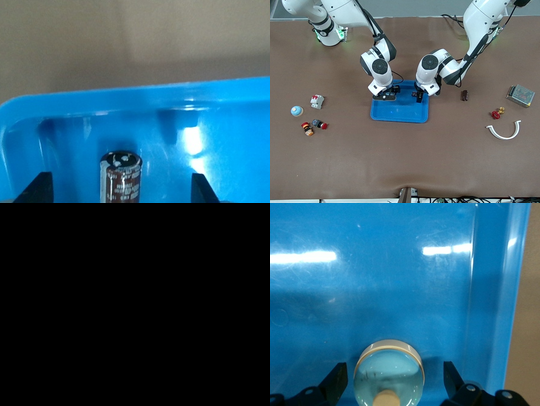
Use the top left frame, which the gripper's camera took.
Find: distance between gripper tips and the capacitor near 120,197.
7 mm
